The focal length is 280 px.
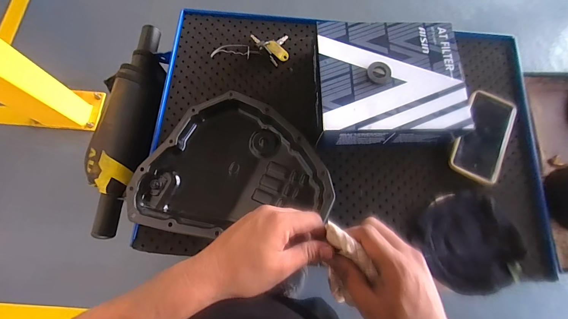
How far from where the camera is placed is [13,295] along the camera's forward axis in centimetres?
149.1

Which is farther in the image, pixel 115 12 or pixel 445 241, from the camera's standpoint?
pixel 115 12

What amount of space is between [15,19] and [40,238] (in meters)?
1.314

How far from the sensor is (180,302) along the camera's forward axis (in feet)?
0.820

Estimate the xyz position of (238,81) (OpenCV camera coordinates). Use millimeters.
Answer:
(-85, -147, 532)

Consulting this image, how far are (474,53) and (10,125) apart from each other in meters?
2.059

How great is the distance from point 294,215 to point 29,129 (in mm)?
1878

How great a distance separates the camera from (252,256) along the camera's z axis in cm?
26.1

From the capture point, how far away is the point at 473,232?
1.497ft

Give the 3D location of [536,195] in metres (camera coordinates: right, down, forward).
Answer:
(0.427, 0.060, 0.480)

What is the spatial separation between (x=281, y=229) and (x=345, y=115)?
229 millimetres

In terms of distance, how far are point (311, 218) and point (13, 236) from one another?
1946mm

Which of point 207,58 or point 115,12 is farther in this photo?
point 115,12

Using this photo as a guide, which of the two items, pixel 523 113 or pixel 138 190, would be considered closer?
pixel 138 190

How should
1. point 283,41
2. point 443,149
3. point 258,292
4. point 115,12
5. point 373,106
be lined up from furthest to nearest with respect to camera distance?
point 115,12 > point 283,41 > point 443,149 > point 373,106 > point 258,292

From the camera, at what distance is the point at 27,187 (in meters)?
1.548

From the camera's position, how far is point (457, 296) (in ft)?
4.786

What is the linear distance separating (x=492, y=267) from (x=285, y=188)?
34.4 cm

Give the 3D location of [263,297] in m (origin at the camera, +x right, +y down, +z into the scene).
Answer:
(-0.034, 0.226, 0.462)

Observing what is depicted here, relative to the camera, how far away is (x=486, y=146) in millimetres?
495

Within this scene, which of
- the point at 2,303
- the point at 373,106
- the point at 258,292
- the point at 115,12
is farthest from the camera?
the point at 115,12

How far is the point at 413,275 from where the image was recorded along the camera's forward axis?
264 mm

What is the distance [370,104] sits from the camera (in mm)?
440
